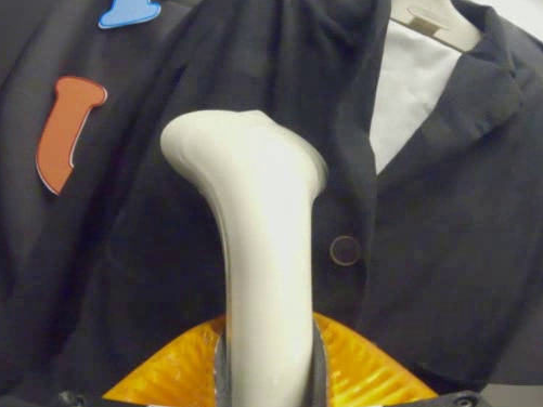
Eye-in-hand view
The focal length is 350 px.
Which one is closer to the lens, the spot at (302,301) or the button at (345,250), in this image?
The spot at (302,301)

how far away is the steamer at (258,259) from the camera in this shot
12.5 cm

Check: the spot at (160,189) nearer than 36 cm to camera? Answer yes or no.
Yes

